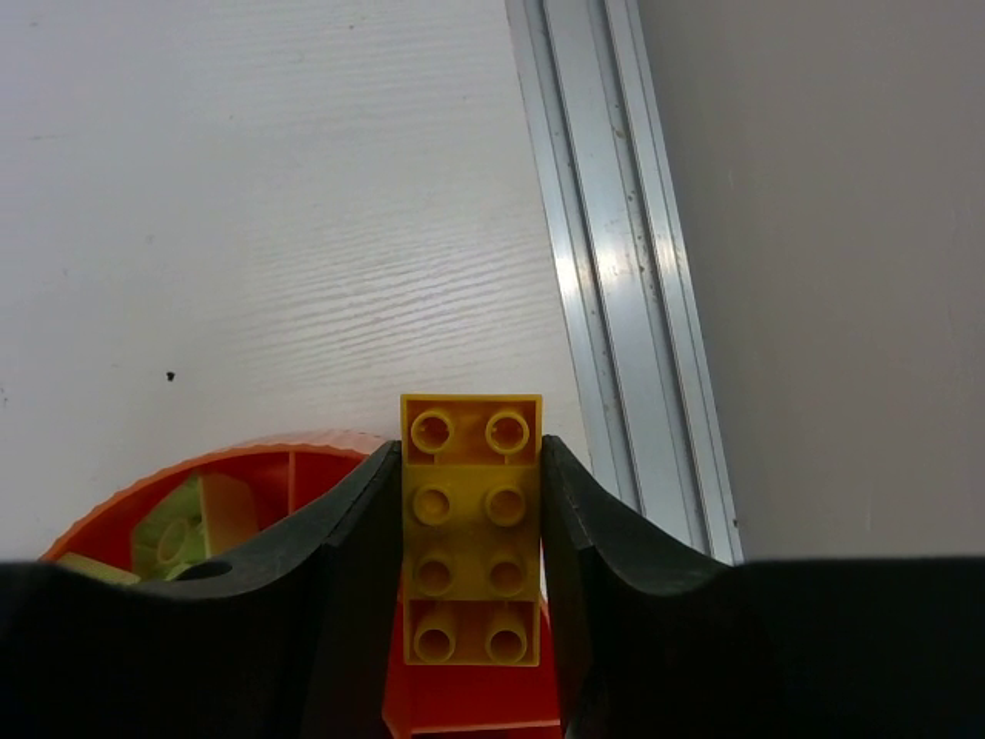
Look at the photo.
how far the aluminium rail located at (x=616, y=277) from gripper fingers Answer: 153 millimeters
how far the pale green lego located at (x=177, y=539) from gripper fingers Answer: 80 millimeters
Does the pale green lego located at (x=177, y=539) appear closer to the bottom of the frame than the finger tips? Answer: yes
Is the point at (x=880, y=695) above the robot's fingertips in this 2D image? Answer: no
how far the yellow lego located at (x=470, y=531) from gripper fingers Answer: 21 millimeters
